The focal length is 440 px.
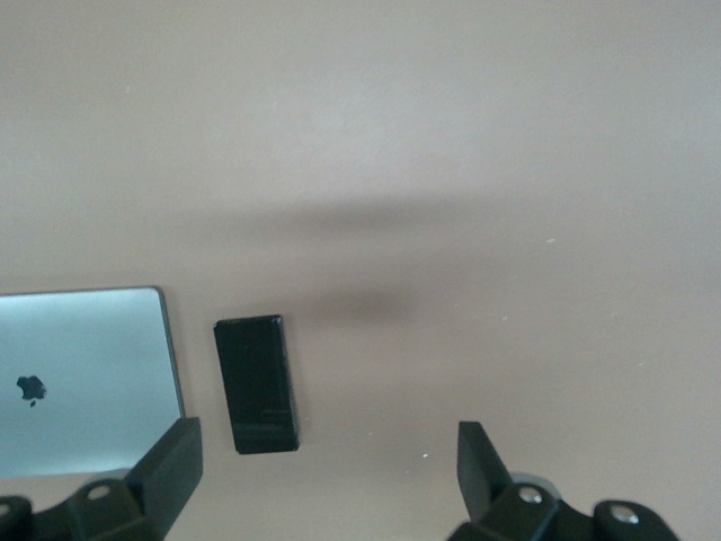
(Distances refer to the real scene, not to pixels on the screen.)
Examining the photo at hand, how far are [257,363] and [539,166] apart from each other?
1.159 feet

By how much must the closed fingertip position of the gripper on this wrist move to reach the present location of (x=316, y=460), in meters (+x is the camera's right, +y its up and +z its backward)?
(-0.044, -0.158, -0.339)

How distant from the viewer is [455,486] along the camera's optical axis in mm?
509

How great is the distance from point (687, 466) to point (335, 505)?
41.4cm

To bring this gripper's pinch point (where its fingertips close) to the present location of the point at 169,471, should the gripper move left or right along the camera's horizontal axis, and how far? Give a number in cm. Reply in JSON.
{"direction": "left", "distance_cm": 4.5}

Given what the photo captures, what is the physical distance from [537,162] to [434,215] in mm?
114

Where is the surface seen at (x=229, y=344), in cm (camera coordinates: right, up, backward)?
(-14.2, -7.6, -46.2)

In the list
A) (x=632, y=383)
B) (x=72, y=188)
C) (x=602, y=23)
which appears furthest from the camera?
(x=632, y=383)

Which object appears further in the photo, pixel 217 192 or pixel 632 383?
pixel 632 383

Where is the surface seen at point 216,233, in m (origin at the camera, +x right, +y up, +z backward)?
(-0.150, 0.039, -0.445)

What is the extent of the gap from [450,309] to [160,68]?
371 mm

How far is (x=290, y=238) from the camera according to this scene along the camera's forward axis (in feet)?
1.463

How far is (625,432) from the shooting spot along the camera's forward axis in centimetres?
49.3

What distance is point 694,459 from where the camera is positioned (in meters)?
0.501

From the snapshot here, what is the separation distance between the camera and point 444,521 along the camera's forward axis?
0.520 meters

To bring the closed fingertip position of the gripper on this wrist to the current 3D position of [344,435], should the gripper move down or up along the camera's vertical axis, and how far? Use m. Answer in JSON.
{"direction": "down", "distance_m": 0.126}

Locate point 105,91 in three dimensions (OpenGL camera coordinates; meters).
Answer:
(-0.248, 0.173, -0.415)

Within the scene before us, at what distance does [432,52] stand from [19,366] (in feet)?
1.768

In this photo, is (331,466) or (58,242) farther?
(331,466)

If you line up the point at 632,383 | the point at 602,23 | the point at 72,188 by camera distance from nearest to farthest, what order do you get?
the point at 602,23 < the point at 72,188 < the point at 632,383

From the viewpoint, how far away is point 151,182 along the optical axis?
433 millimetres

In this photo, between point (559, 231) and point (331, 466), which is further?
point (331, 466)

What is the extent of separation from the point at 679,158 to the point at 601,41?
0.140m

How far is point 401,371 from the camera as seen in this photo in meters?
0.477

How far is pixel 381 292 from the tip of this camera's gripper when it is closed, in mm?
298

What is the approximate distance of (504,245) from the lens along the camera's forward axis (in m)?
0.447

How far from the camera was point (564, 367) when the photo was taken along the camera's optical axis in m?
0.476
